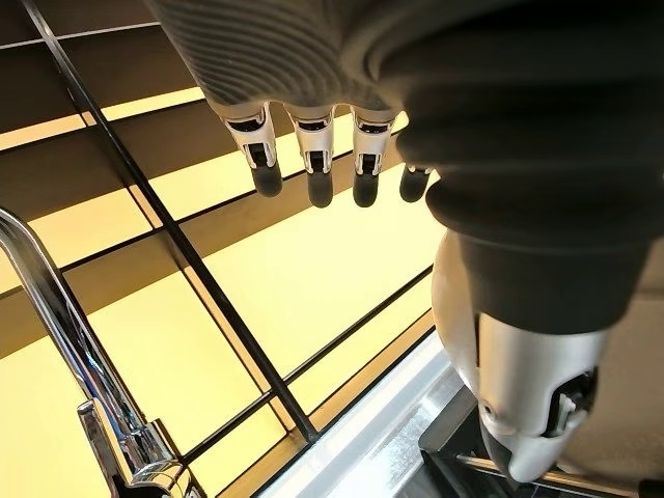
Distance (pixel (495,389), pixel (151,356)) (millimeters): 718
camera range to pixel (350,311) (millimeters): 859
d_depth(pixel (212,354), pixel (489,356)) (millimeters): 623
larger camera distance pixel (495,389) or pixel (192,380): pixel (192,380)
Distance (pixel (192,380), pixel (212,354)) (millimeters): 61
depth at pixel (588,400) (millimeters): 75
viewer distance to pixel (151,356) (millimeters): 649
